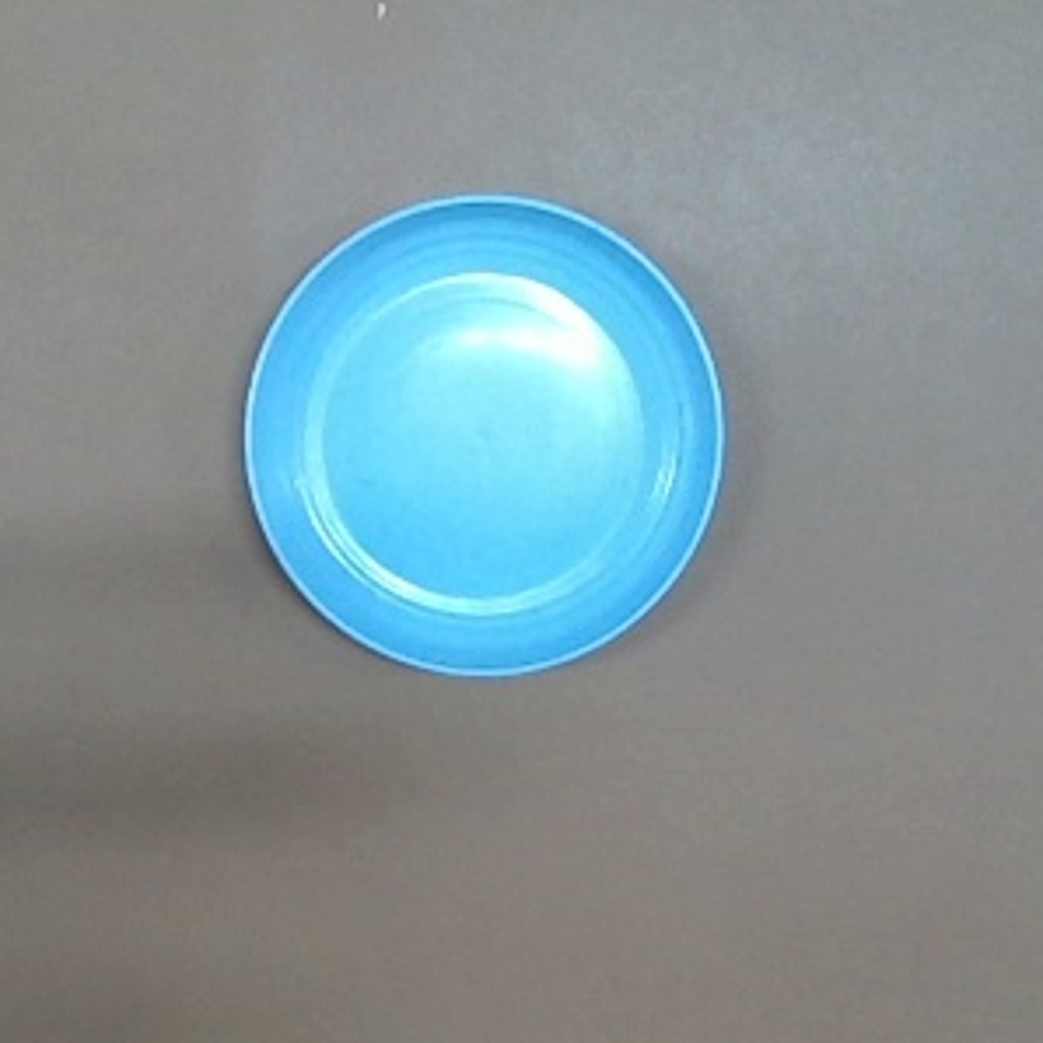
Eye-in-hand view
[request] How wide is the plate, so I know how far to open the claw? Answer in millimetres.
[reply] About 198 millimetres
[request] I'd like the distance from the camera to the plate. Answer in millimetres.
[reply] About 572 millimetres
